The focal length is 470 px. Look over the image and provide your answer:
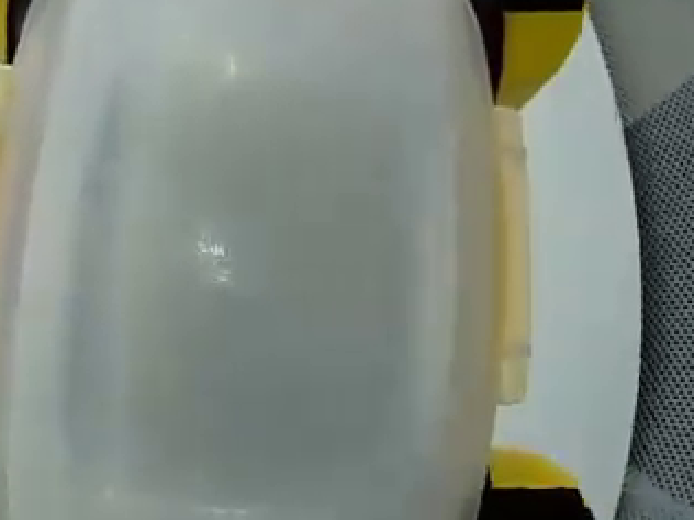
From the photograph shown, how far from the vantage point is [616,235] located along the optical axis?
0.631 ft

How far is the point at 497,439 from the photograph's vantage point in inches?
6.53

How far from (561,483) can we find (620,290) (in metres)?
0.138

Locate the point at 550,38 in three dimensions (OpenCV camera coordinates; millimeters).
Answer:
(47, -45, 86)

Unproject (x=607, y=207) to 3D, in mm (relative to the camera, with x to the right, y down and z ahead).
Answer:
(124, -22, 193)

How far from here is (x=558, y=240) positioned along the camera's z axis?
182 mm

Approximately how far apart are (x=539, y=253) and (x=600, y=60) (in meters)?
0.121

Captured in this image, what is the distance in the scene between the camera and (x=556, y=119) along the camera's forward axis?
19.1 cm

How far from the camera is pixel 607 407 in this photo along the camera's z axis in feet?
0.596

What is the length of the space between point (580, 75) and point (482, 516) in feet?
0.674

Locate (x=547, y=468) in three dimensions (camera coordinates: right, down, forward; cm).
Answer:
(4.7, 4.5, 9.0)

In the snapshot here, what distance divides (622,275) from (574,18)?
0.482 ft

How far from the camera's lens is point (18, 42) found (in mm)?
84

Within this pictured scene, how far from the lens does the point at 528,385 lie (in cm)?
17.1

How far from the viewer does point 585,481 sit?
17.6 centimetres

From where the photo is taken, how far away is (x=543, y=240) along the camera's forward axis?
0.590ft
